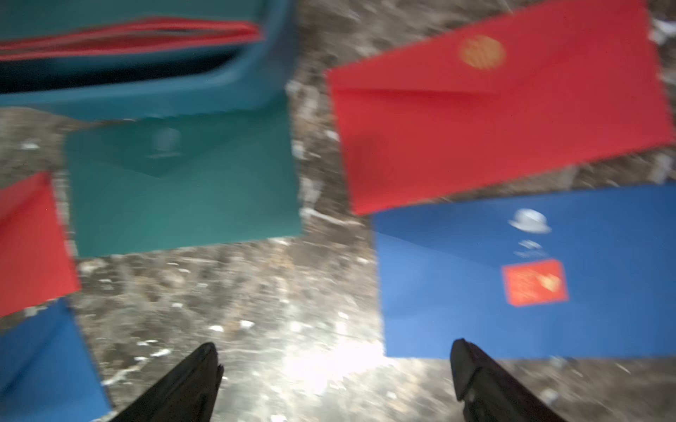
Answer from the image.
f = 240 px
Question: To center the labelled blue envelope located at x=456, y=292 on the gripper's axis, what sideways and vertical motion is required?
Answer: right: 92 mm, down: 41 mm

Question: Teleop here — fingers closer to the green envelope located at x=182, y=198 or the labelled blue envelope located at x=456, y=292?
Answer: the labelled blue envelope

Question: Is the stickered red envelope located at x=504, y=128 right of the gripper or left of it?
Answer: right

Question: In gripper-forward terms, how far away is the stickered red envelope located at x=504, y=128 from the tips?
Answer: 123 mm

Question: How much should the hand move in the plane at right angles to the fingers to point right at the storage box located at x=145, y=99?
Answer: left: 123 mm, up: 83 mm

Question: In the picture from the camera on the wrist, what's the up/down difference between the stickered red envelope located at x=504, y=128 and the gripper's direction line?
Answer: up: 65 mm

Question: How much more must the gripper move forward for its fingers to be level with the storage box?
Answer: 104 mm

